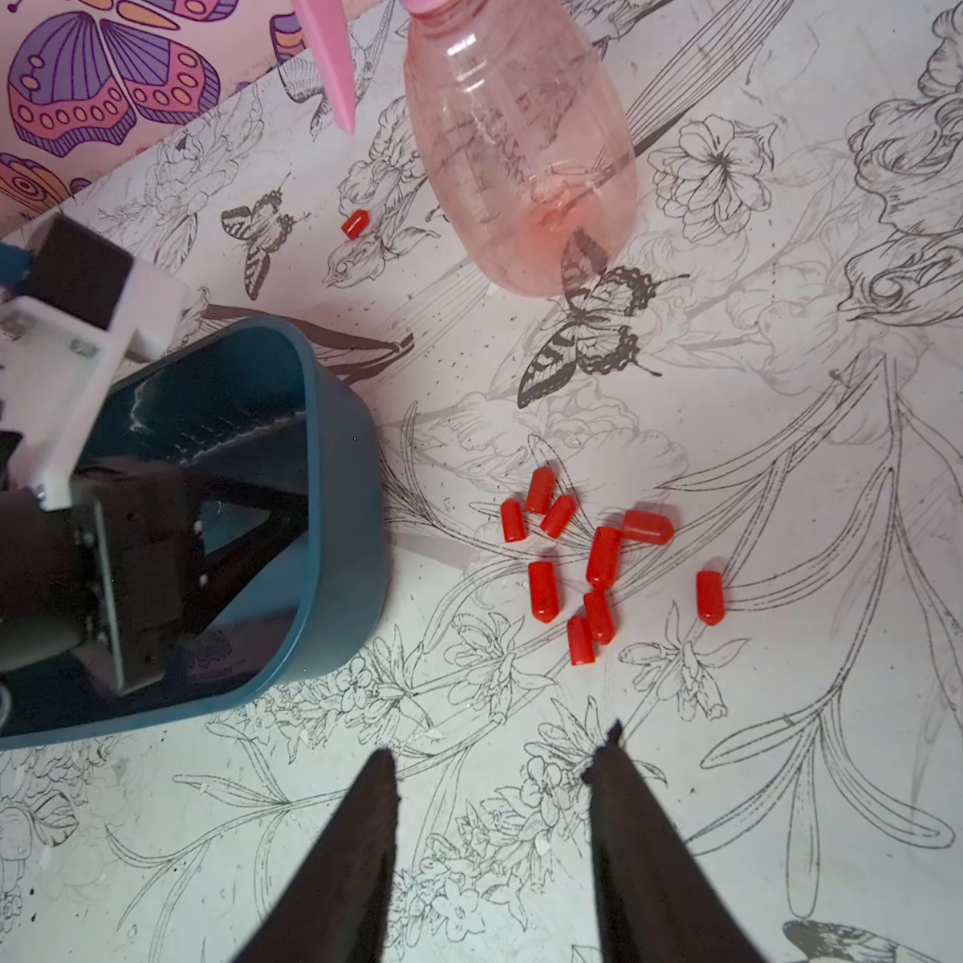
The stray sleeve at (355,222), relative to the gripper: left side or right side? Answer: Going by the photo, left.
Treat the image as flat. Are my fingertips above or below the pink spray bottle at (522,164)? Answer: In the image, the fingertips are below the pink spray bottle at (522,164).
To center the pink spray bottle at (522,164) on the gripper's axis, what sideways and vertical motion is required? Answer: Translate 0.3 in to the right and 3.7 in up.
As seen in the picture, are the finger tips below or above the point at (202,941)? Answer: The finger tips appear above the point at (202,941) in the picture.
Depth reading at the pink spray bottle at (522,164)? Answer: Approximately 7.9 in.
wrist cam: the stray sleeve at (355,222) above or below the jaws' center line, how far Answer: You need 2.6 in up.
